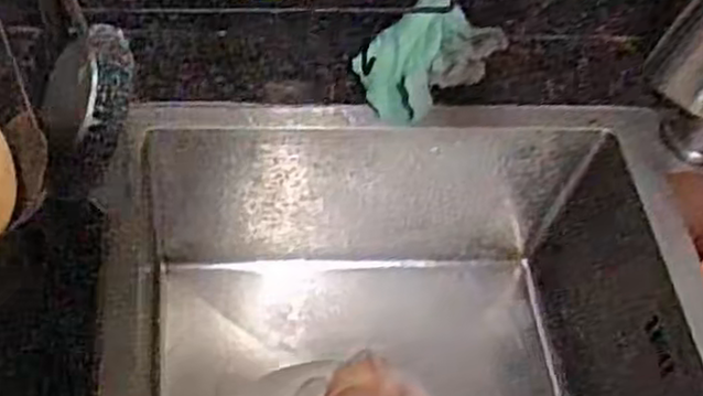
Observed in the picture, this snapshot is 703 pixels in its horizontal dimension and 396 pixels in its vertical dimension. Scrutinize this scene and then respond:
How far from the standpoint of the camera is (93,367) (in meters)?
0.518

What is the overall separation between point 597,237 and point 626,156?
8.0cm

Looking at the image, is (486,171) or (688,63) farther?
(486,171)

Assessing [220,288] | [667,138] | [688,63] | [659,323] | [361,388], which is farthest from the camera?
[220,288]

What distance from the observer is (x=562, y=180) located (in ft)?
2.539

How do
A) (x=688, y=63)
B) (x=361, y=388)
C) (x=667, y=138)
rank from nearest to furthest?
(x=361, y=388) → (x=688, y=63) → (x=667, y=138)

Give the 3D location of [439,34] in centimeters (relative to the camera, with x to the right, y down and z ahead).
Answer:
(6.9, -13.0, 68.3)

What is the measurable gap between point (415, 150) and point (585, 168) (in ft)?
0.509

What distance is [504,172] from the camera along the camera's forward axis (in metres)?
0.751

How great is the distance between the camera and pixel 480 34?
69.3 centimetres

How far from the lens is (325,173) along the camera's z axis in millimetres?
724

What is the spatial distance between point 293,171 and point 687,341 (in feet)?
1.079

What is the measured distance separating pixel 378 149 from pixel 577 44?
20.1 centimetres

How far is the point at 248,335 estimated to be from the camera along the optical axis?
0.786 metres

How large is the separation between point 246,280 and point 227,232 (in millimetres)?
70

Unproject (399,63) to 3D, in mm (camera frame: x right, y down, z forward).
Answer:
(38, -108, 684)

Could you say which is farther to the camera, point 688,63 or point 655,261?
point 655,261

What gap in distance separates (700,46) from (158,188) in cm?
45.0

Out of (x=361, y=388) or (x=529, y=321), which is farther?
(x=529, y=321)

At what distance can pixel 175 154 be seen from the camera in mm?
692

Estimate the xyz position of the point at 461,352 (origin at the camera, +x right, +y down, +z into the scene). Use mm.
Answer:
(103, 146, 790)

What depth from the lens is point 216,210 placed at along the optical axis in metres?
0.733

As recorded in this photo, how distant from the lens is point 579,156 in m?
0.745
